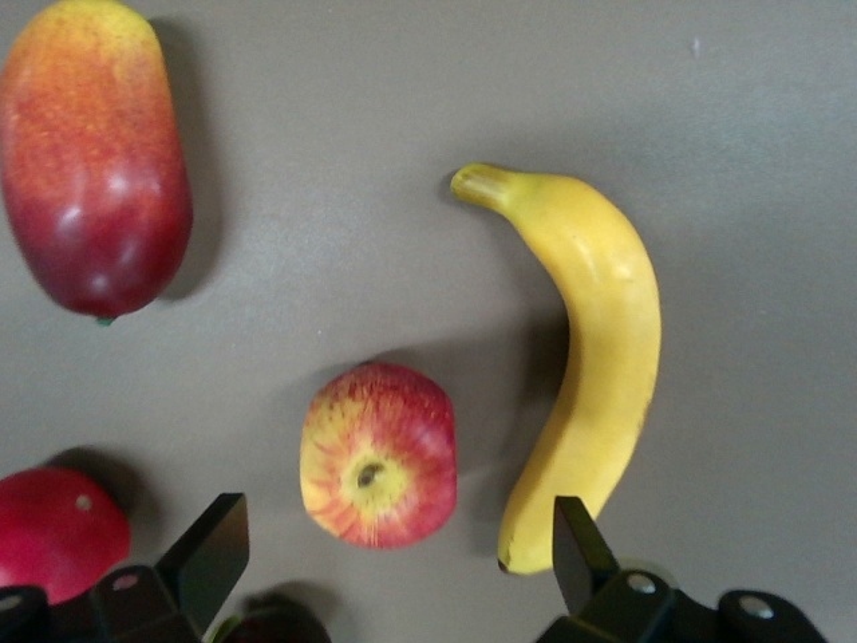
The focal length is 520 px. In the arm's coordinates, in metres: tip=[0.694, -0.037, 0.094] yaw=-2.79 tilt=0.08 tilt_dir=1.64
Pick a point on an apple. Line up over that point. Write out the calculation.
Apple: at (379, 476)
Going straight down, the gripper lands at: (407, 477)
Gap right in the image ≈ -0.011 m
Gap up in the image ≈ -0.002 m
Image right, in the arm's axes = (cos(yaw), sin(yaw)) = (cos(-2.79), sin(-2.79)) = (-0.939, -0.344)
Image up, in the arm's axes = (-sin(yaw), cos(yaw)) = (0.344, -0.939)
Move = gap right · image right + gap up · image up = -0.011 · (-0.939, -0.344) + (-0.002) · (0.344, -0.939) = (0.010, 0.006) m
New position = tip + move = (0.694, -0.037) + (0.010, 0.006) = (0.704, -0.031) m
Distance to move = √(0.010² + 0.006²) = 0.012 m
Lined up to begin with (within 0.02 m)? 0.012 < 0.02, so yes
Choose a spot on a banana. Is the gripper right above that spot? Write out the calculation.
Banana: at (584, 241)
Going straight down, the gripper lands at: (407, 477)
Gap right in the image ≈ 0.071 m
Gap up in the image ≈ 0.086 m
Image right, in the arm's axes = (cos(yaw), sin(yaw)) = (cos(-2.79), sin(-2.79)) = (-0.939, -0.344)
Image up, in the arm's axes = (-sin(yaw), cos(yaw)) = (0.344, -0.939)
Move = gap right · image right + gap up · image up = 0.071 · (-0.939, -0.344) + 0.086 · (0.344, -0.939) = (-0.037, -0.105) m
New position = tip + move = (0.694, -0.037) + (-0.037, -0.105) = (0.657, -0.142) m
Distance to move = √((-0.037)² + (-0.105)²) = 0.111 m
Lined up (within 0.02 m)? 0.111 ≥ 0.02, so no
